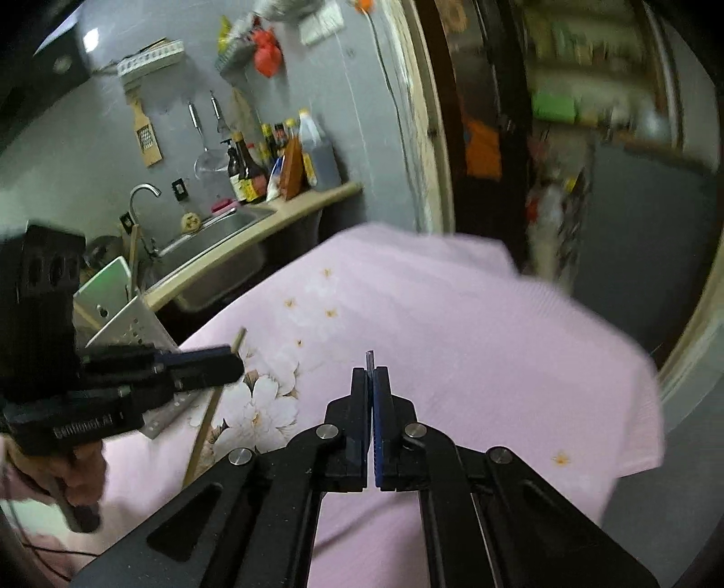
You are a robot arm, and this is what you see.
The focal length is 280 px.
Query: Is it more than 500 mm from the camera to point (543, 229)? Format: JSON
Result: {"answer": true}
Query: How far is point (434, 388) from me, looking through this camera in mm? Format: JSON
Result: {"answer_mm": 215}
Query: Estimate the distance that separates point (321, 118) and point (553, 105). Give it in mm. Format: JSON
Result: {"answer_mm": 1242}
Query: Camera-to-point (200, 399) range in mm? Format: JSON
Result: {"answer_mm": 258}
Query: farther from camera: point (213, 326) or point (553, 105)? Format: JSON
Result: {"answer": "point (553, 105)"}
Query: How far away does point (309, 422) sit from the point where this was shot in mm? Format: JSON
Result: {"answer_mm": 216}
